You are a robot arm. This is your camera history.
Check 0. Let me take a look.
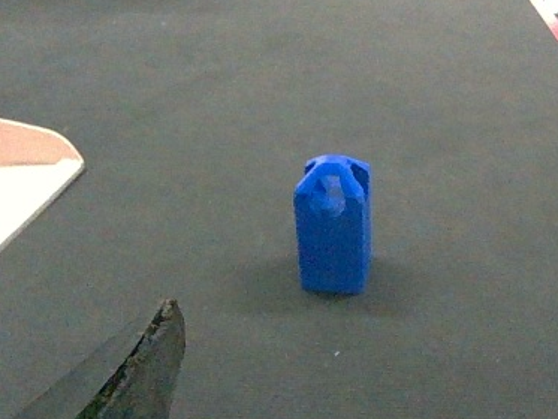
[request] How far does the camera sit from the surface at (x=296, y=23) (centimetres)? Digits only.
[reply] 101.2
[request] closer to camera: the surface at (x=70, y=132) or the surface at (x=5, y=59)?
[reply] surface at (x=70, y=132)
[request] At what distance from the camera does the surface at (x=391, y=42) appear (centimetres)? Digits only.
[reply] 91.0
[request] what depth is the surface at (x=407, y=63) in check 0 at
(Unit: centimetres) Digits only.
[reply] 83.1
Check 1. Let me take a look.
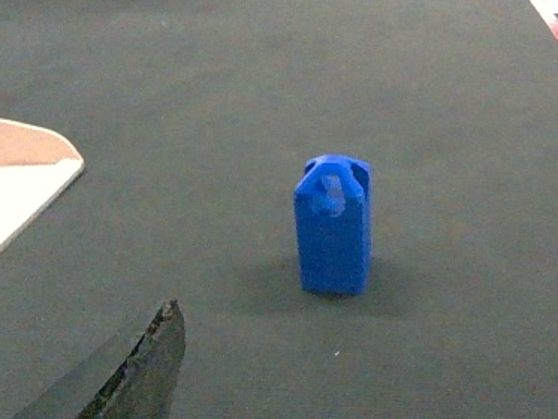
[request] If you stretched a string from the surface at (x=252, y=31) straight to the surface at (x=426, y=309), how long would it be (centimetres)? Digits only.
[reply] 69.6
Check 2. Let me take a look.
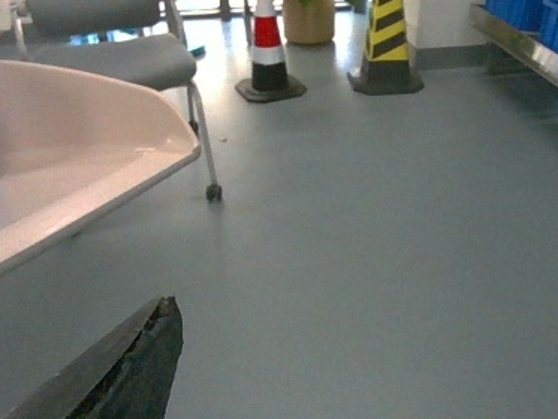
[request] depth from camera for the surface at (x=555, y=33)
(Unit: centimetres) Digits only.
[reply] 212.6
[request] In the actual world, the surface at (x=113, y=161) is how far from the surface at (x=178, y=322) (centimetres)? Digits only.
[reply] 24.5
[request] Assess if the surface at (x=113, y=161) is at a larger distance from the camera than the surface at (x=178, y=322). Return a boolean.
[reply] True
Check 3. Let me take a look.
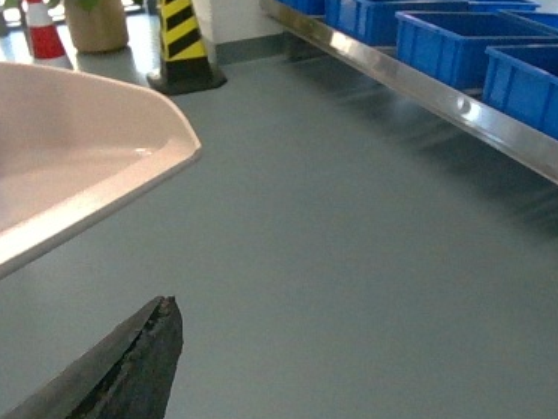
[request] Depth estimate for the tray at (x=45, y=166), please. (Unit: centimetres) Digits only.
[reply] 33.2
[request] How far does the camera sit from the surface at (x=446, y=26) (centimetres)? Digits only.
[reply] 210.9
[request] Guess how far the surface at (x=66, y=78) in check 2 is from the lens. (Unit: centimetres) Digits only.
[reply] 35.1
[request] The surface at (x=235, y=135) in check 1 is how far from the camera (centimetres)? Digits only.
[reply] 65.8
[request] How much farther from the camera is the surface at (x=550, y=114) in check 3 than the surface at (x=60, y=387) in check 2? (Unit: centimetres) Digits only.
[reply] 136.9
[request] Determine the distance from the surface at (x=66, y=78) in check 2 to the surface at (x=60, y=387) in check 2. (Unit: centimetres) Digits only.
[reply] 30.1
